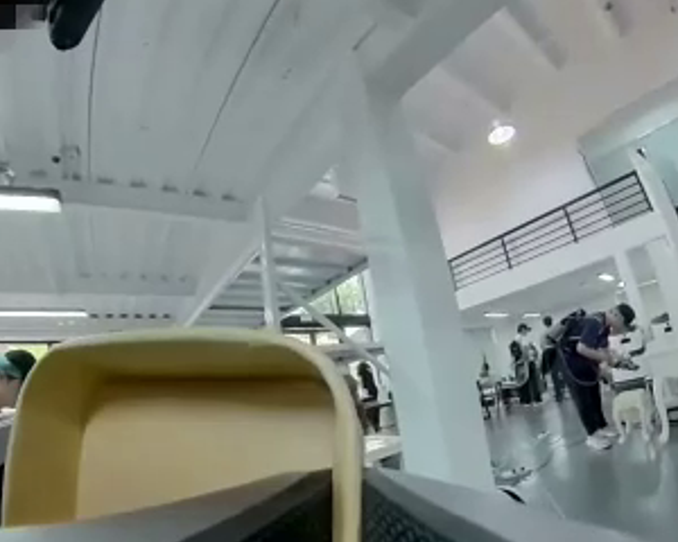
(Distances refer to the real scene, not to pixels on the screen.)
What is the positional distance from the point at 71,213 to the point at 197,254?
1365 mm

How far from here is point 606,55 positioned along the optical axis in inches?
167.90

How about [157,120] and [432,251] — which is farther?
[157,120]

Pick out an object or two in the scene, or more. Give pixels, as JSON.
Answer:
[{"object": "container", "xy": [166, 439]}]

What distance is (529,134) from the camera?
5.578 metres

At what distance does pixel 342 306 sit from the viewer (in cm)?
579.3

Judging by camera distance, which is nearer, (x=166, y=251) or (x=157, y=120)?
(x=157, y=120)

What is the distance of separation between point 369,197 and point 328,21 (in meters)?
0.905

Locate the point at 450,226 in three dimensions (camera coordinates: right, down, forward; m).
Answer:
(2.358, -0.960, 7.026)

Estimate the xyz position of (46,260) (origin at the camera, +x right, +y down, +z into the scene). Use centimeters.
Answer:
(-309.2, -17.1, 301.9)

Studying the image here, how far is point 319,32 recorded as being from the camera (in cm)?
152.0

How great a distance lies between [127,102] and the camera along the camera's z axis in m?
1.659

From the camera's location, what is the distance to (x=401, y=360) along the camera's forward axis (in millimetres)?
1209

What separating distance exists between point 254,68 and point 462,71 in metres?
4.750

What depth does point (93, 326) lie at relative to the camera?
4455 mm

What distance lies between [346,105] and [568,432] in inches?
147.23

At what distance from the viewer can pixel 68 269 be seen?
130.27 inches

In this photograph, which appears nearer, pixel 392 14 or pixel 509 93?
pixel 392 14
